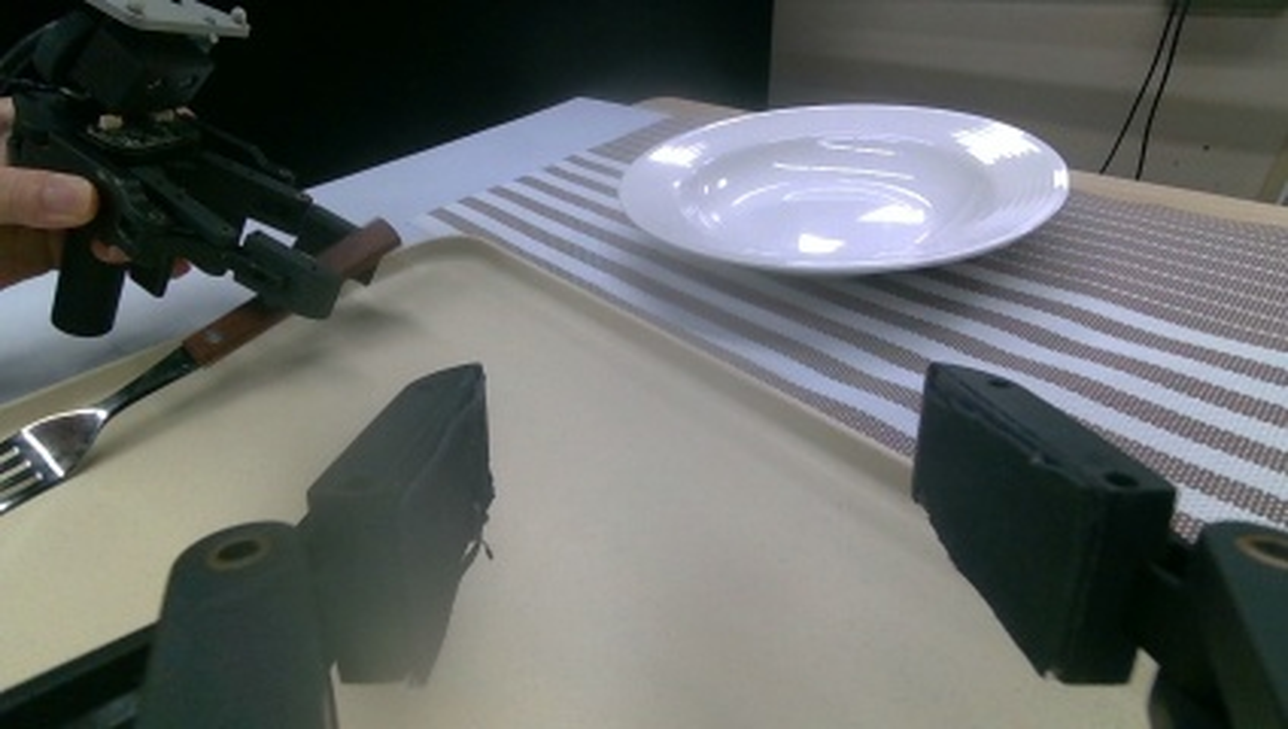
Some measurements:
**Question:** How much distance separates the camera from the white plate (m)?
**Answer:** 0.371

